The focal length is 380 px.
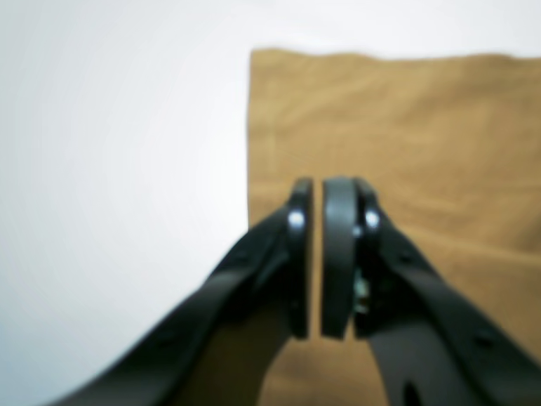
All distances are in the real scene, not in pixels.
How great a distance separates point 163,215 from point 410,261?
19.7cm

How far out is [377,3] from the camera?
27.7 cm

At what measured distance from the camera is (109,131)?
0.933 ft

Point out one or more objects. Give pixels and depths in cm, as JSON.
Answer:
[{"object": "T-shirt", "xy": [503, 123], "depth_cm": 22.5}]

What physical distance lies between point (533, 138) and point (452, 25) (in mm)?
99

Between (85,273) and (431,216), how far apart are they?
8.41 inches

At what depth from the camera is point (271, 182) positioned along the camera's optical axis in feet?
0.799

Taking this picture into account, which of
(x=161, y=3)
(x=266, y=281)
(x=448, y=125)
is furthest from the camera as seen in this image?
(x=161, y=3)

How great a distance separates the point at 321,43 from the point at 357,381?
0.223 m

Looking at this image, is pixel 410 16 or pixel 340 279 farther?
pixel 410 16

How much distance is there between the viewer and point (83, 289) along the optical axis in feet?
0.811

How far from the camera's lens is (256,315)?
83mm

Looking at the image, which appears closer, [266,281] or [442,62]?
[266,281]

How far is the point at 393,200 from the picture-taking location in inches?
8.83

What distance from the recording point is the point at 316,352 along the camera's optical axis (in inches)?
8.02

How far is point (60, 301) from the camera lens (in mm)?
247

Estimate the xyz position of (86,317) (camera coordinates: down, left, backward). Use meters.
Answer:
(0.068, 0.107, -0.240)

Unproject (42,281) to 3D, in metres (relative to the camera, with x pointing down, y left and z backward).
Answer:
(0.049, 0.138, -0.255)
